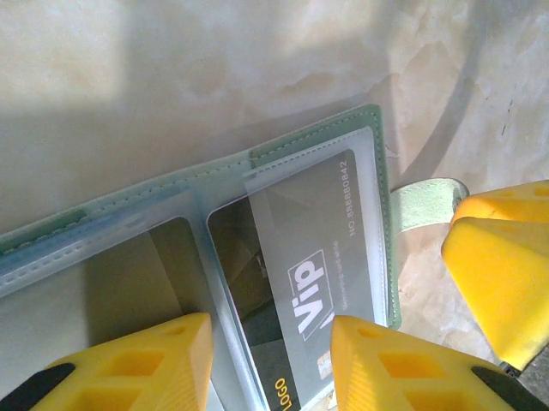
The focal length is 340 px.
offset fingertips→the grey card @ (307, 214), gripper frame, all three axes
Give it in centimeters. Seen from the gripper's frame, the fingertips reach the grey card by moving 1.1 cm to the right, 2.4 cm up and 2.5 cm forward.
